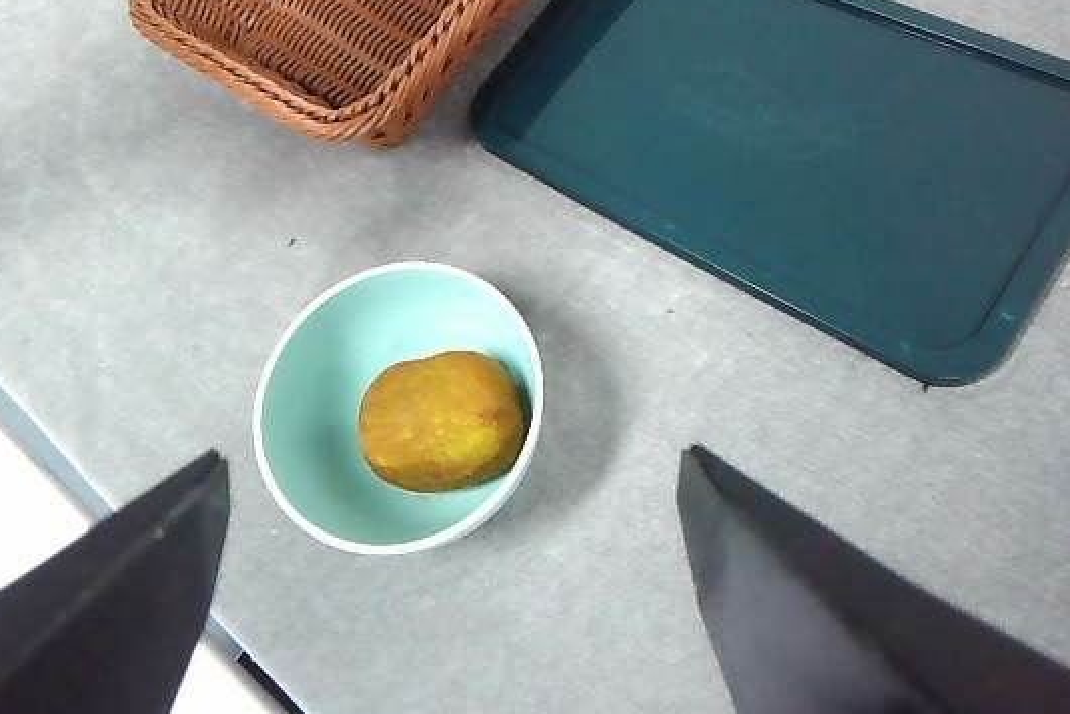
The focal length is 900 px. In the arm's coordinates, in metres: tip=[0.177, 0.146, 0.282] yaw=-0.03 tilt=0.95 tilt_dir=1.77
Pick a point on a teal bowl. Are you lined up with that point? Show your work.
Teal bowl: at (317, 410)
Where the gripper would land if it went straight down: (656, 690)
Offset right in the image ≈ -0.129 m
Offset up in the image ≈ 0.109 m
Image right, in the arm's axes = (cos(yaw), sin(yaw)) = (cos(-0.03), sin(-0.03)) = (1.000, -0.030)
Image up, in the arm's axes = (-sin(yaw), cos(yaw)) = (0.030, 1.000)
Move = offset right × image right + offset up × image up = -0.129 × (1.000, -0.030) + 0.109 × (0.030, 1.000) = (-0.126, 0.113) m
Target = tip + move = (0.177, 0.146) + (-0.126, 0.113) = (0.051, 0.259) m
Length of the move = √((-0.126)² + 0.113²) = 0.169 m
Lined up (within 0.02 m)? 0.169 ≥ 0.02, so no
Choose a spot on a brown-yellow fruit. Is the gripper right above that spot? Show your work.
Brown-yellow fruit: at (443, 422)
Where the gripper would land if it went straight down: (656, 690)
Offset right in the image ≈ -0.069 m
Offset up in the image ≈ 0.093 m
Image right, in the arm's axes = (cos(yaw), sin(yaw)) = (cos(-0.03), sin(-0.03)) = (1.000, -0.030)
Image up, in the arm's axes = (-sin(yaw), cos(yaw)) = (0.030, 1.000)
Move = offset right × image right + offset up × image up = -0.069 × (1.000, -0.030) + 0.093 × (0.030, 1.000) = (-0.066, 0.095) m
Target = tip + move = (0.177, 0.146) + (-0.066, 0.095) = (0.111, 0.241) m
Length of the move = √((-0.066)² + 0.095²) = 0.116 m
Lined up (within 0.02 m)? 0.116 ≥ 0.02, so no
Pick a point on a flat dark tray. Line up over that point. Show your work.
Flat dark tray: at (796, 143)
Where the gripper would land if it went straight down: (656, 690)
Offset right in the image ≈ 0.089 m
Offset up in the image ≈ 0.226 m
Image right, in the arm's axes = (cos(yaw), sin(yaw)) = (cos(-0.03), sin(-0.03)) = (1.000, -0.030)
Image up, in the arm's axes = (-sin(yaw), cos(yaw)) = (0.030, 1.000)
Move = offset right × image right + offset up × image up = 0.089 × (1.000, -0.030) + 0.226 × (0.030, 1.000) = (0.096, 0.223) m
Target = tip + move = (0.177, 0.146) + (0.096, 0.223) = (0.273, 0.369) m
Length of the move = √(0.096² + 0.223²) = 0.243 m
Already lined up (within 0.02 m)? 0.243 ≥ 0.02, so no
